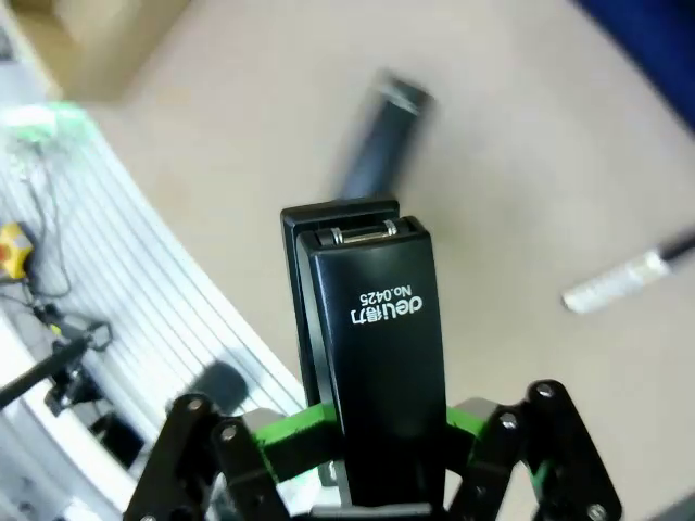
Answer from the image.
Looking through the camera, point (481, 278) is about 27.9 cm away.
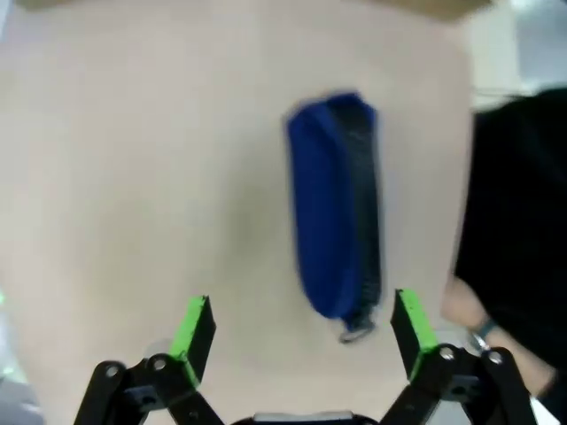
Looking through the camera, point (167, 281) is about 32.5 cm away.
